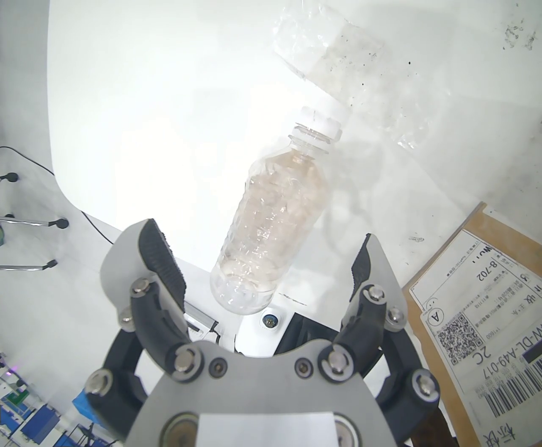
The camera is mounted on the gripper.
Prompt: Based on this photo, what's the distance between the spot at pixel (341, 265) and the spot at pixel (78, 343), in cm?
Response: 239.8

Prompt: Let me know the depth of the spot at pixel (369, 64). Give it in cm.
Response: 14.1

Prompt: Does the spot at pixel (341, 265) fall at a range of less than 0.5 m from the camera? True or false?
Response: true

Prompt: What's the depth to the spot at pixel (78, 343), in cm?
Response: 161.5

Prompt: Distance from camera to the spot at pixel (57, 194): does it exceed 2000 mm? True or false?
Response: false

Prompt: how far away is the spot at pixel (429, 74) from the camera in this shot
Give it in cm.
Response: 13.5

